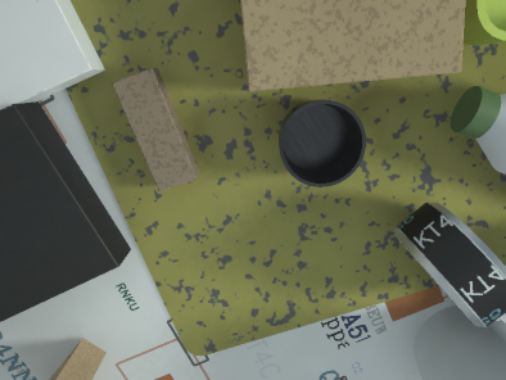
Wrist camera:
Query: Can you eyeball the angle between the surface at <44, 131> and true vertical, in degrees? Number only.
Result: 0
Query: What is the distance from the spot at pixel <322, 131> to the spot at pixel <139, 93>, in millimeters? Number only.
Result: 125
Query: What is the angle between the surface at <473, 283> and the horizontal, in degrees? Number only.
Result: 14
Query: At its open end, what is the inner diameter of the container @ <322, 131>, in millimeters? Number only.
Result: 50
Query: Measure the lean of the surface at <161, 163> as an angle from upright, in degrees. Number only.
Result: 90
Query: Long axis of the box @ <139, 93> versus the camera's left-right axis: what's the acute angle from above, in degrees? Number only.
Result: 71
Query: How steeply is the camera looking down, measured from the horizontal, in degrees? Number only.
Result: 75
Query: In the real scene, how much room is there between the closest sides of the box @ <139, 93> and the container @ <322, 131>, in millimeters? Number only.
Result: 59
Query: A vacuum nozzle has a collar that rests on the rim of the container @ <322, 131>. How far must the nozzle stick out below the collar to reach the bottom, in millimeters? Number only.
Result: 34
